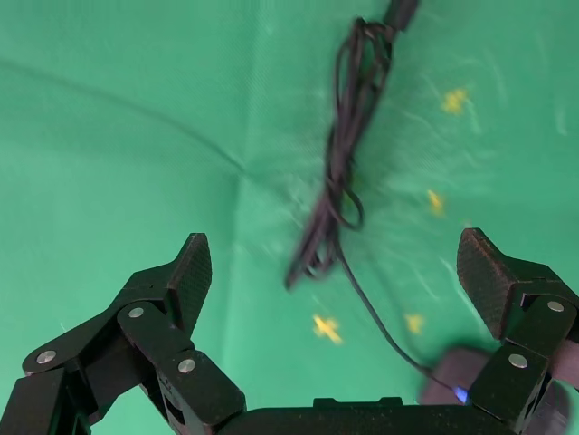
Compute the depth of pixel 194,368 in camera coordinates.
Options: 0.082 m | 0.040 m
0.082 m
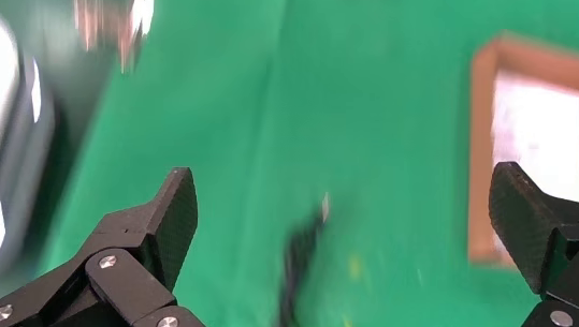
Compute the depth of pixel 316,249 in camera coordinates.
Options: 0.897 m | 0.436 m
0.436 m
